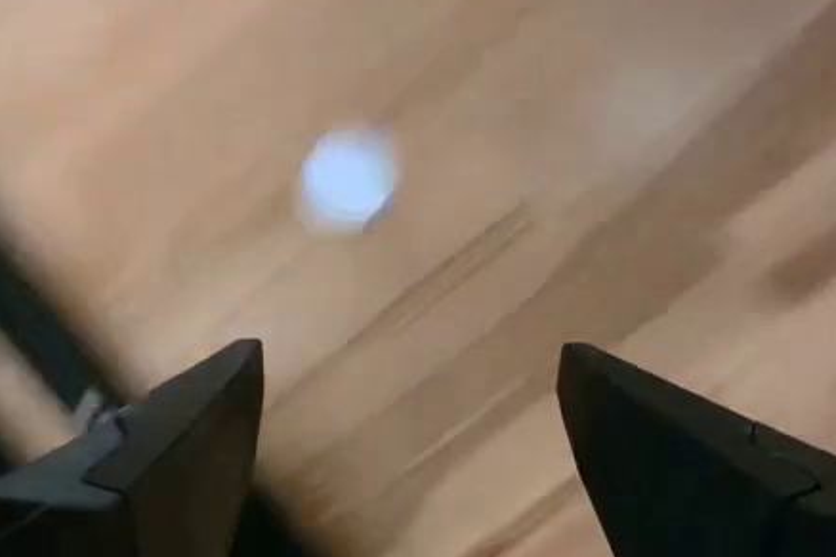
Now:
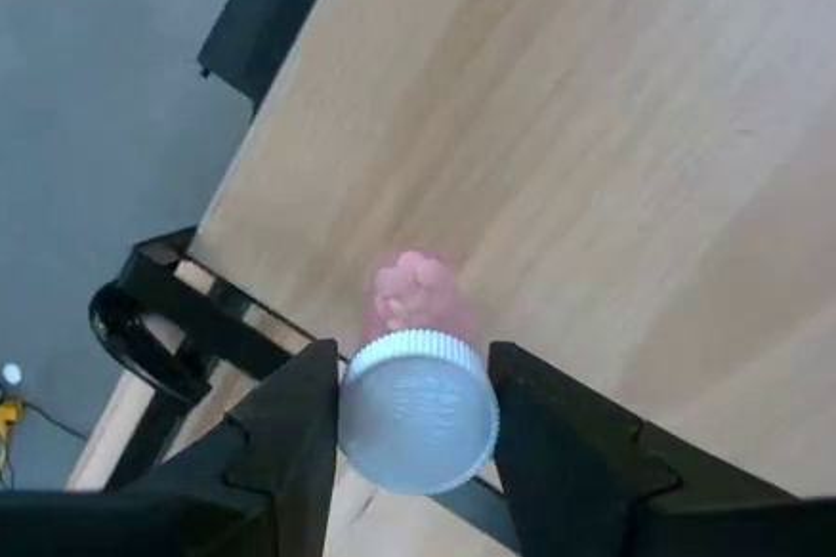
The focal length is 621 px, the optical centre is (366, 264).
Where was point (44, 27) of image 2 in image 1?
out of view
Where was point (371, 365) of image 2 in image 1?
moved
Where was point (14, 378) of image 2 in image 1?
out of view
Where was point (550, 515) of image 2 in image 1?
on the gripper
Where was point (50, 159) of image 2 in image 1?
out of view
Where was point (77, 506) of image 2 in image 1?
on the gripper
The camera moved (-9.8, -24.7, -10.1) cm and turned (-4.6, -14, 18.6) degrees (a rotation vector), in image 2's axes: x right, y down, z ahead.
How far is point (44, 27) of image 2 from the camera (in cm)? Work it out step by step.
In image 1: out of view, so can't triangulate
Depth by eye ≈ 120.8 cm
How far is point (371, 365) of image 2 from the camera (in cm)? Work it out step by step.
In image 1: it moved, so can't triangulate
Depth by eye ≈ 9.6 cm
